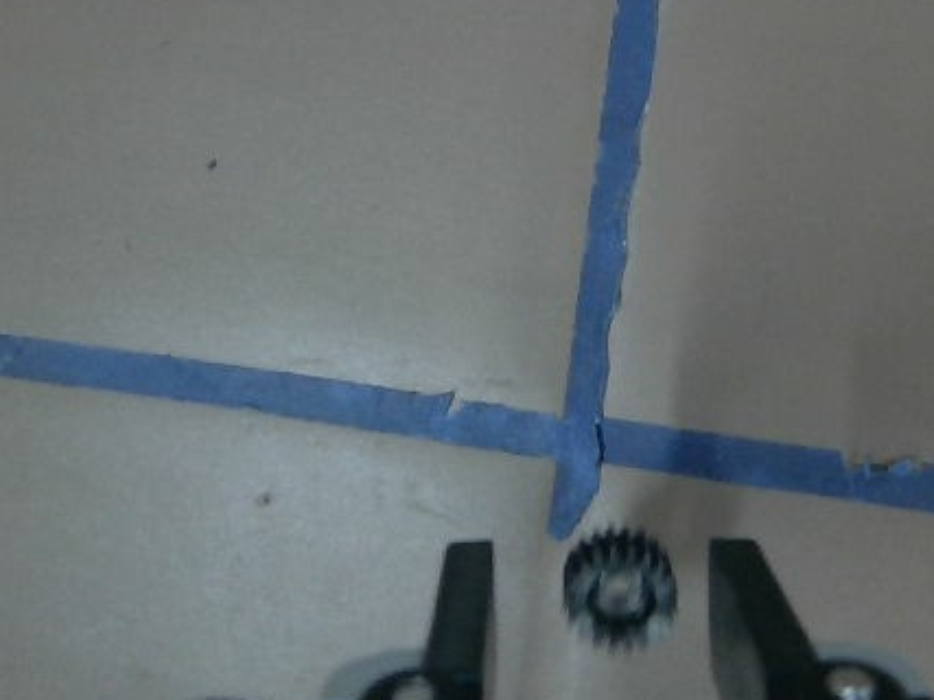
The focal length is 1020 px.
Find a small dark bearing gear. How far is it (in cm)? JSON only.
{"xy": [620, 585], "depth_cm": 21.2}
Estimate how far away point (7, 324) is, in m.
0.244
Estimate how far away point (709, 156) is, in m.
0.220
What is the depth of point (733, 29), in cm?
21.9
